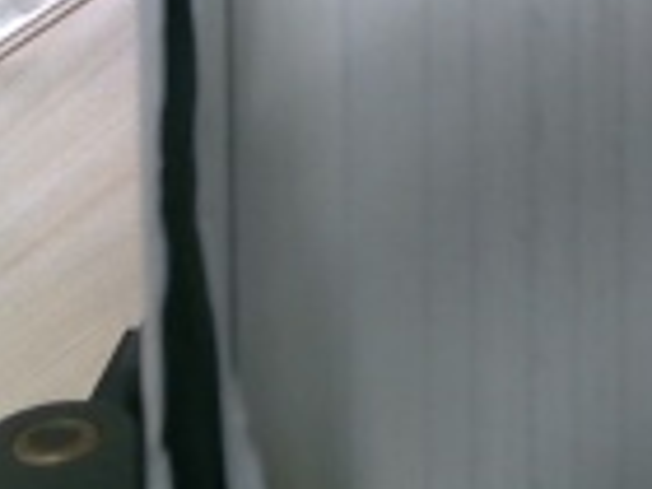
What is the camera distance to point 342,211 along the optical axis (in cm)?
6.6

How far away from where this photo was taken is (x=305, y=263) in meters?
0.067

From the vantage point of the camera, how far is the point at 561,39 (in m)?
0.063

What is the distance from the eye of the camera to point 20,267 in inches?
10.67

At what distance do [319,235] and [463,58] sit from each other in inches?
0.58

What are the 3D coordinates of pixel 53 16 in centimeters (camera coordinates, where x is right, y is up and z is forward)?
(-7.0, 5.9, 26.4)

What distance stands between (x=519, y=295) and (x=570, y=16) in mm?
18

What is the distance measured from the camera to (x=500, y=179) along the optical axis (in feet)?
0.211

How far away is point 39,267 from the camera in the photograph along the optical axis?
10.68 inches

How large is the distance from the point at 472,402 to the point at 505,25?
24mm

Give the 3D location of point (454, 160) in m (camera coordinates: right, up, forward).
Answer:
(0.008, 0.005, 0.065)

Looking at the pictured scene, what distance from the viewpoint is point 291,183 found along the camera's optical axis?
66 mm

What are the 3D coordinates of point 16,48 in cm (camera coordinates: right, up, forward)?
(-8.0, 5.1, 26.4)

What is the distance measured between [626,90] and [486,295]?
1.6 centimetres

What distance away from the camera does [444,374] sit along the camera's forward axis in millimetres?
66

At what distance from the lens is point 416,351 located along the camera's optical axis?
66 millimetres

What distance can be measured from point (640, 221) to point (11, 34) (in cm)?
23.0
